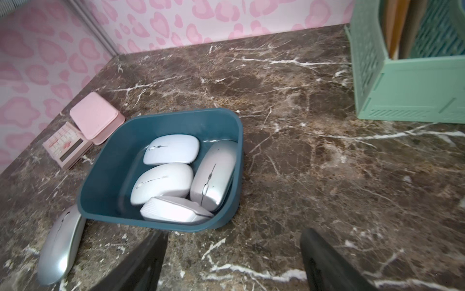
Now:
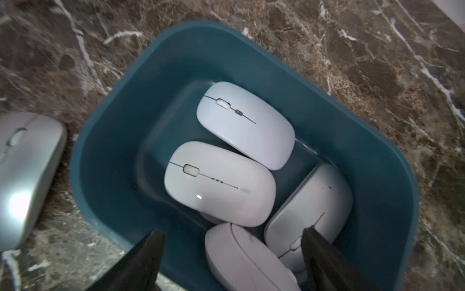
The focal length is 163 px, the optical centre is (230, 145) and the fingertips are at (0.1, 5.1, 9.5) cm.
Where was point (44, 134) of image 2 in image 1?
[75, 211]
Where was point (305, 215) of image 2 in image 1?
[206, 171]
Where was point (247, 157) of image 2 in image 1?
[168, 163]
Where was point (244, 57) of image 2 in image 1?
[155, 122]
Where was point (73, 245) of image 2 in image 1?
[93, 265]
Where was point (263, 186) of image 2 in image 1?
[177, 170]
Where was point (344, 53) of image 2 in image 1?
[220, 88]
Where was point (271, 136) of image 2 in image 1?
[179, 146]
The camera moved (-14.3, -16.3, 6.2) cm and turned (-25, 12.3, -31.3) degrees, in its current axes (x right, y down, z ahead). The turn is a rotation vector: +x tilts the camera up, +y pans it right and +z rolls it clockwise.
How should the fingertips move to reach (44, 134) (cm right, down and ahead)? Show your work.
Match in image 1: (75, 211)
Lens distortion: small, but non-square pixels can throw off triangulation
Depth by eye ~ 14.4 cm
Right of the camera ~ -16.6 cm
Down from the camera ~ -0.9 cm
Offset = (right, down, depth) - fingertips = (-16.6, -0.9, 14.4) - (0.1, 5.1, 9.5) = (-16.7, -6.0, 4.9) cm
Is that point where the fingertips would close? no
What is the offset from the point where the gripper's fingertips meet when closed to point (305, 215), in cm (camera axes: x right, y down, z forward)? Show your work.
Match in image 1: (206, 171)
Lens distortion: small
Without the rotation = (206, 171) rotated by (25, -12.3, 31.3) degrees = (177, 72)
Disparity in y = 72 - 215 = -143 px
Pixels from centre = 72 - 145 = -73 px
Depth = (focal length * move down - pixels from centre * move ahead) / disparity = (163 * (-16.3) - (-73) * 6.2) / (-143) = (-2656.9 - (-452.6)) / (-143) = -2204.3 / (-143) = 15.4 cm
Right of the camera ~ 7.1 cm
Down from the camera ~ 6.2 cm
Offset = (right, down, depth) - fingertips = (7.1, 6.2, 15.4) - (0.1, 5.1, 9.5) = (7.0, 1.1, 5.9) cm
Is that point where the fingertips would close? no
